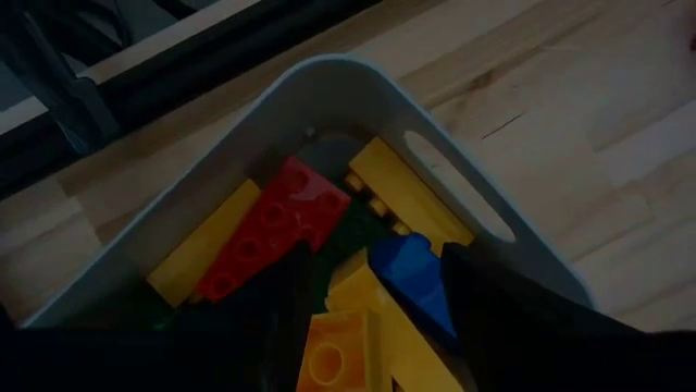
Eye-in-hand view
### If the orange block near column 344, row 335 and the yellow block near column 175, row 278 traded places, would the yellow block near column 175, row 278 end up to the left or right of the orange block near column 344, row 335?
right

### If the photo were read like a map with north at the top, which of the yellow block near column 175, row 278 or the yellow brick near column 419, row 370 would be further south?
the yellow brick

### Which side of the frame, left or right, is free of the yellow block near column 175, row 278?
right

